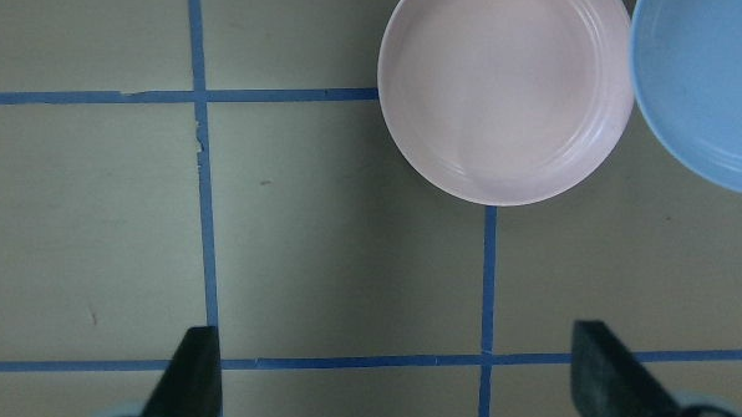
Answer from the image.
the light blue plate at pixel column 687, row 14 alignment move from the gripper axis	0.240 m to the right and 0.112 m up.
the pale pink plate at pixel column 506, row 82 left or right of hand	Right.
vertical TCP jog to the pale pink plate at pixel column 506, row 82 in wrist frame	0.060 m up.
